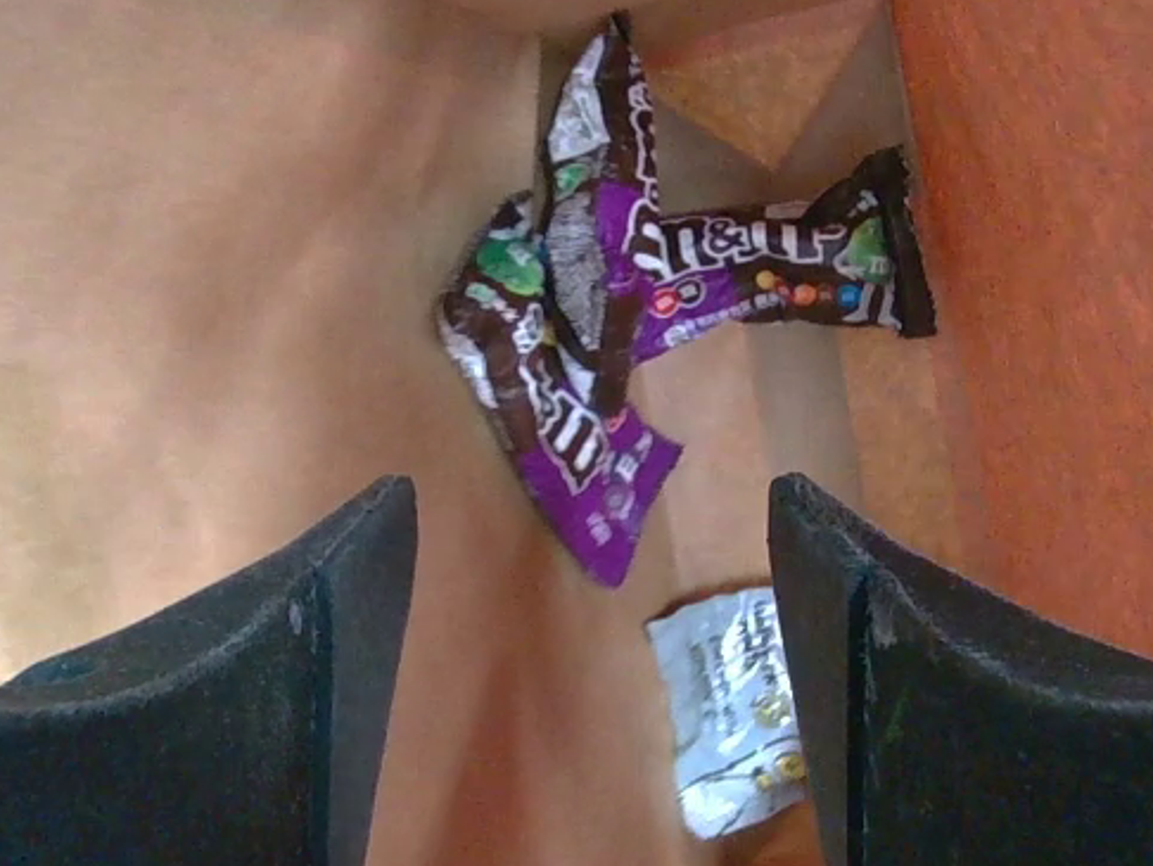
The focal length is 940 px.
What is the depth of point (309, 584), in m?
0.10
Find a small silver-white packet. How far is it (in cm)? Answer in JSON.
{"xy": [736, 715], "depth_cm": 33.4}
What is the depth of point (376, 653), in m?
0.12
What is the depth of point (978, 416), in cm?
29.9
